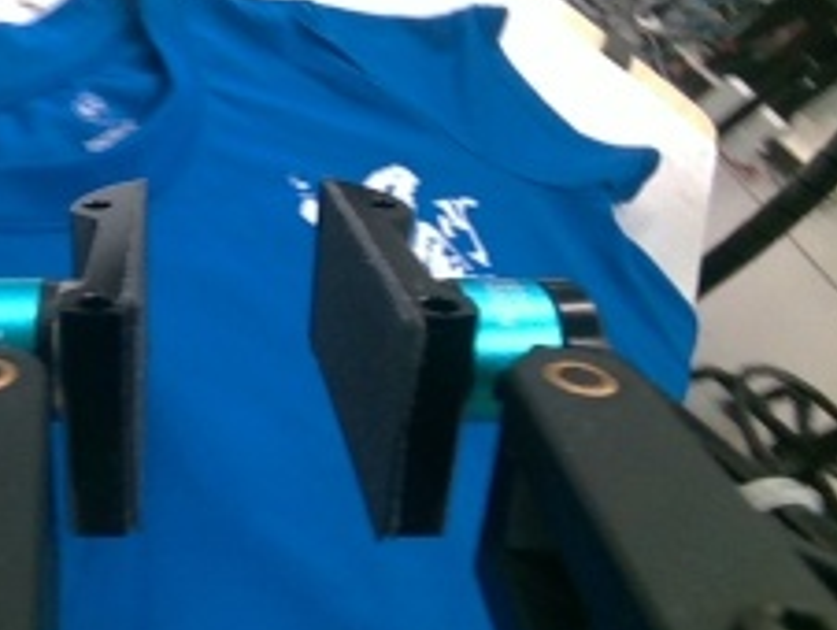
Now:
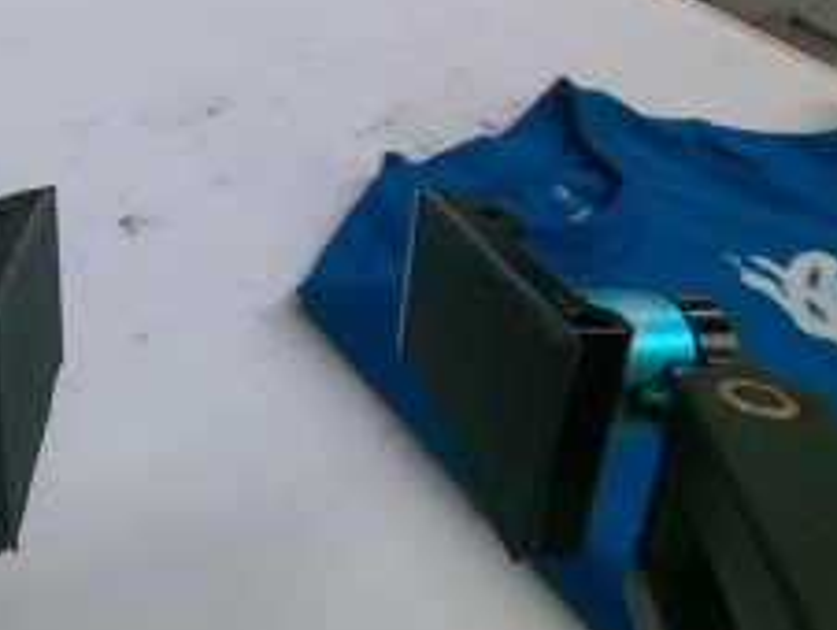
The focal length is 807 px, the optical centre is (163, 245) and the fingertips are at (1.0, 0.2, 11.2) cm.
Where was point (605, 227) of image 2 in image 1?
[137, 152]
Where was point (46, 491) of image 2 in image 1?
out of view
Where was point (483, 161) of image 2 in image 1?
out of view
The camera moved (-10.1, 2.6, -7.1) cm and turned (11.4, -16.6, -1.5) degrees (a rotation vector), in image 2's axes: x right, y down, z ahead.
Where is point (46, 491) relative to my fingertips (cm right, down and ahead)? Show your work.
Same point in image 1: out of view, so can't triangulate
Depth ≈ 17.0 cm
Right of the camera = (x − centre x) × depth ÷ focal length = (46 − 163) × 17.0 ÷ 807 = -2.5 cm
Down from the camera = (y − centre y) × depth ÷ focal length = (491 − 245) × 17.0 ÷ 807 = 5.2 cm
Offset = (right, down, depth) − fingertips = (-2.5, 5.2, 17.0) − (1.0, 0.2, 11.2) = (-3.5, 5.0, 5.8) cm
If I closed now, would that point be between the fingertips? no
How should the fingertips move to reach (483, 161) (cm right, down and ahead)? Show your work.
Same point in image 1: out of view, so can't triangulate
Depth ≈ 30.0 cm
Right of the camera = (x − centre x) × depth ÷ focal length = (483 − 163) × 30.0 ÷ 807 = 11.9 cm
Down from the camera = (y − centre y) × depth ÷ focal length = (161 − 245) × 30.0 ÷ 807 = -3.1 cm
Offset = (right, down, depth) − fingertips = (11.9, -3.1, 30.0) − (1.0, 0.2, 11.2) = (10.9, -3.3, 18.8) cm
If I closed now, would that point be between the fingertips? no
